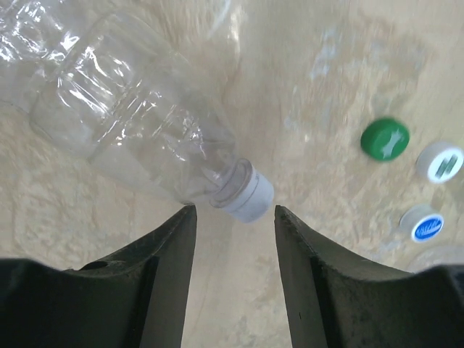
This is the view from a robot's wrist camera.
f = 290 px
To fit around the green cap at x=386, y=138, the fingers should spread 30 millimeters.
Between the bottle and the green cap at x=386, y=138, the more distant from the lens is the green cap.
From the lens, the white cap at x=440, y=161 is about 206 millimeters away.
